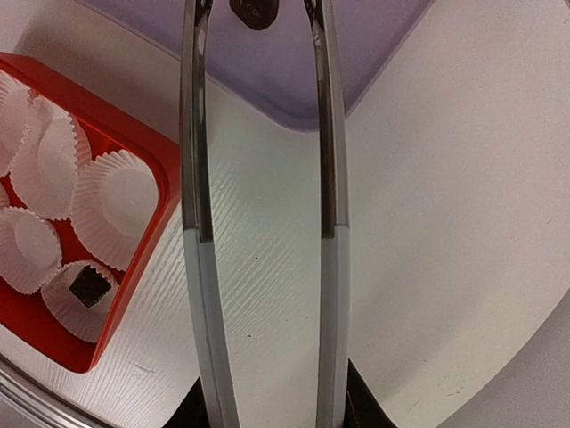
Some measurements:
Q1. From the camera's view, which side of the gripper is the round white frilly paper cup located at (84, 321) on, right or left? Format: JSON
A1. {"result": "left"}

Q2. Pushing the orange plastic box located at (111, 129) leftward: does that bring it nearer the image centre? Format: JSON
A2. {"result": "no"}

